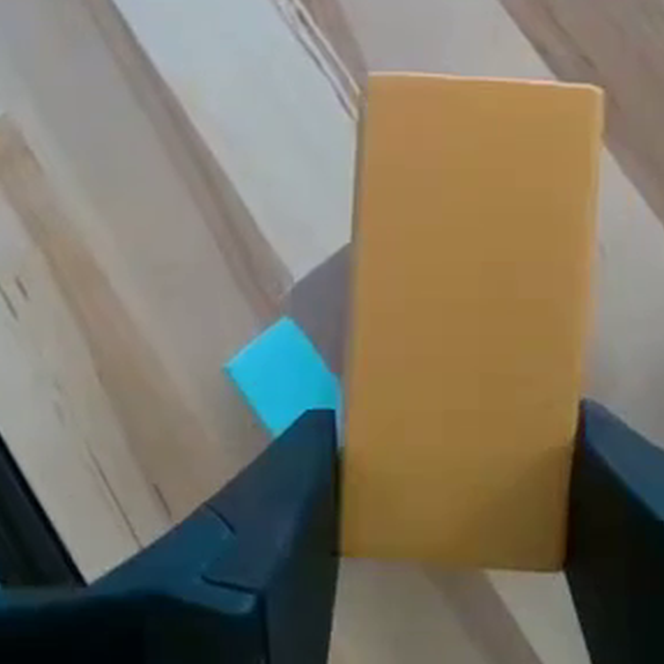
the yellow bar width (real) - 2.9cm
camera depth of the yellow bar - 9.3cm
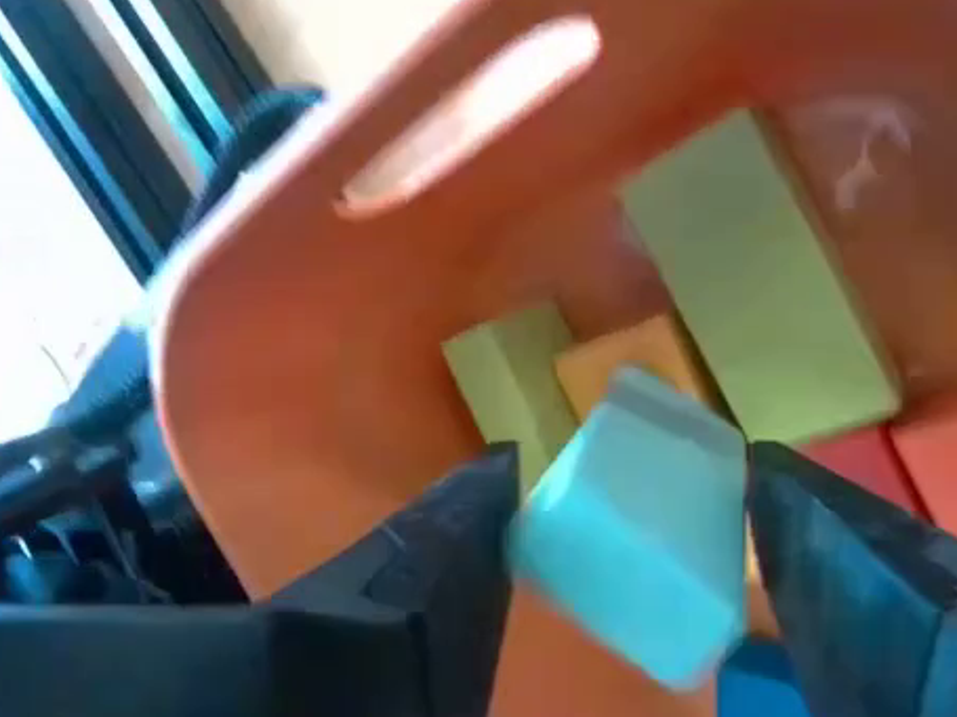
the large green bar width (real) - 2.8cm
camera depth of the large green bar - 12.7cm
